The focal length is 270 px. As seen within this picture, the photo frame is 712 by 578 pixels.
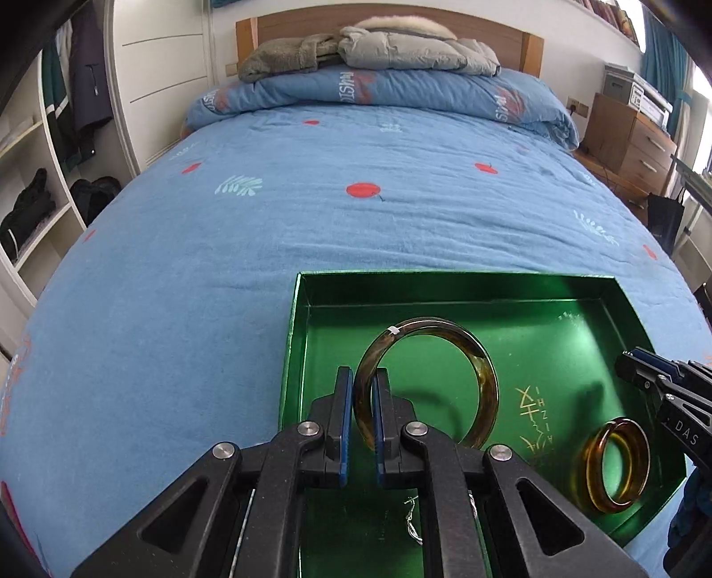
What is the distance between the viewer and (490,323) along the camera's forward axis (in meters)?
0.193

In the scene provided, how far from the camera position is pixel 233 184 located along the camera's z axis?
1.148 ft

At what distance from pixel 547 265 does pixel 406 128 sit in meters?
0.478

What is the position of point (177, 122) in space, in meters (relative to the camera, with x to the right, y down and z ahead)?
(-0.905, -0.888, 0.895)

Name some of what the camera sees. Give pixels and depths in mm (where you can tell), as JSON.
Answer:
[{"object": "green tray", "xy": [578, 337], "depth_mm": 183}, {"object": "big tortoiseshell resin bangle", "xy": [484, 378]}]

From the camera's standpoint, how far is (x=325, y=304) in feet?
0.651

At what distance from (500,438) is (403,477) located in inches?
4.43

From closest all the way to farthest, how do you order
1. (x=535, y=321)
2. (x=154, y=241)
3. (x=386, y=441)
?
(x=386, y=441) < (x=535, y=321) < (x=154, y=241)

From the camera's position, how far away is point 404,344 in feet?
0.598

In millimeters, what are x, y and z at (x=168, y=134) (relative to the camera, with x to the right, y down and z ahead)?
(-913, -795, 868)

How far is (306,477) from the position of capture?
62 mm

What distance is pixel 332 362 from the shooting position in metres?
0.174

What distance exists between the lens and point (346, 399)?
0.319ft

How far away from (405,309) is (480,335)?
0.060m

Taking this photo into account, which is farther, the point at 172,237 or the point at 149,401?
the point at 172,237

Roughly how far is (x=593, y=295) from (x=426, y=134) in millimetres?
495

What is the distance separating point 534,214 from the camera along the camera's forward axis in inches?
12.35

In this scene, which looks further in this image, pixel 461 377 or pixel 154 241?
pixel 154 241
